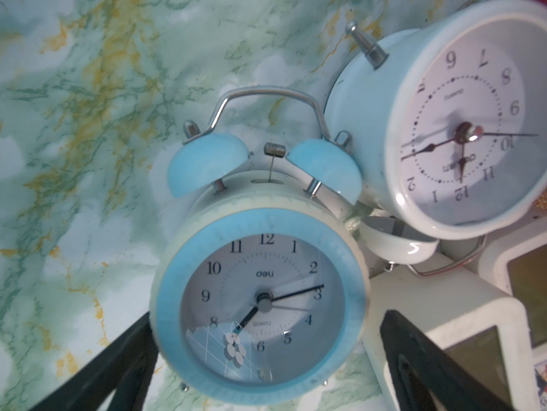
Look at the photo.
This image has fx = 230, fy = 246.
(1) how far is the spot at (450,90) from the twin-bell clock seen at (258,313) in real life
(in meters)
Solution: 0.107 m
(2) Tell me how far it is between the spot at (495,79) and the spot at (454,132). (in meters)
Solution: 0.021 m
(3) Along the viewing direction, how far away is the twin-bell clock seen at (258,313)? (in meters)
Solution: 0.096 m
